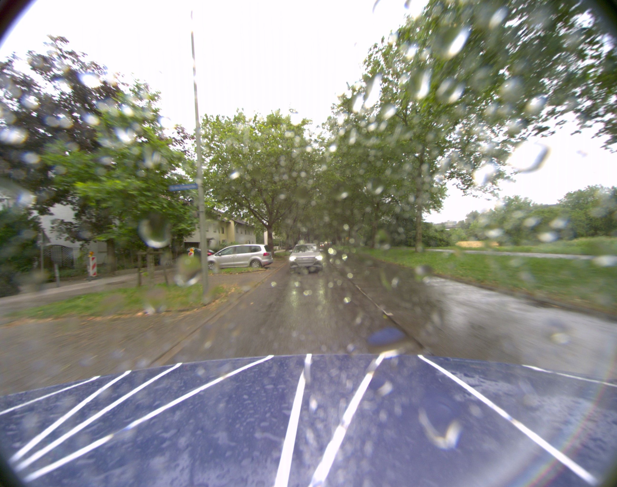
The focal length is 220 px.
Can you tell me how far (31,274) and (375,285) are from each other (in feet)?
63.1

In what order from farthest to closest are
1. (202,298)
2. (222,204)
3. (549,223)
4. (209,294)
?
(549,223)
(222,204)
(209,294)
(202,298)

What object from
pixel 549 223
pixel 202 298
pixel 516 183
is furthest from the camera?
pixel 549 223

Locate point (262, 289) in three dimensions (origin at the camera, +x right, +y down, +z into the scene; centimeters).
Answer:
(-184, 167, 837)

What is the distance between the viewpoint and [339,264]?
1658 cm

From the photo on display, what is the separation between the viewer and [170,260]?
17401 millimetres

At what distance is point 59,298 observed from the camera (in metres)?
7.97

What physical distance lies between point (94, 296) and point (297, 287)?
6931 millimetres

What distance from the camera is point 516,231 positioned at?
119 ft

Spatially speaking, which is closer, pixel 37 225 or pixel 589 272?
pixel 589 272

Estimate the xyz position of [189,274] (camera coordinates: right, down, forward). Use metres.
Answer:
(-6.98, 1.65, 12.59)

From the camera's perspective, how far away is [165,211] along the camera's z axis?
635 centimetres

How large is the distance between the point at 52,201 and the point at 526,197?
8788cm

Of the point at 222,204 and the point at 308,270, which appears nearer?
the point at 308,270

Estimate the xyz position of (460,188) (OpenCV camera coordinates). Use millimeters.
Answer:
(11725, -4419, 16805)

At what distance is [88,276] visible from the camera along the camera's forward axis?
12.7 metres

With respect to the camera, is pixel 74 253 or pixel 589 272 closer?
pixel 589 272

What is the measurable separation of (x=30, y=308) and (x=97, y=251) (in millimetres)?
12132

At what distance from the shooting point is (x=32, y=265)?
13109 millimetres

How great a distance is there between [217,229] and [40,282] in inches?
1000

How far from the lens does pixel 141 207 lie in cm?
568

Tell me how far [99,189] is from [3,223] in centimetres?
1353

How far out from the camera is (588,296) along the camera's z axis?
5.05 meters
